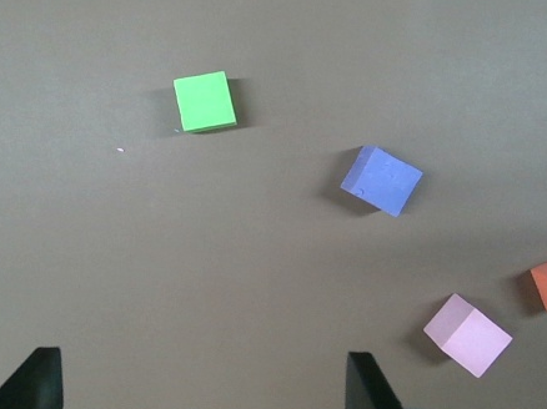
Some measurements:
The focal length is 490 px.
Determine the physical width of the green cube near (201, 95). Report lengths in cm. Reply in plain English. 5.8 cm, roughly.
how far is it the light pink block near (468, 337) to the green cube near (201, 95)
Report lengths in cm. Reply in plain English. Around 42.1 cm, point to point.
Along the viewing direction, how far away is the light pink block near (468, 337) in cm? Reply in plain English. Roughly 56.6 cm from the viewpoint.
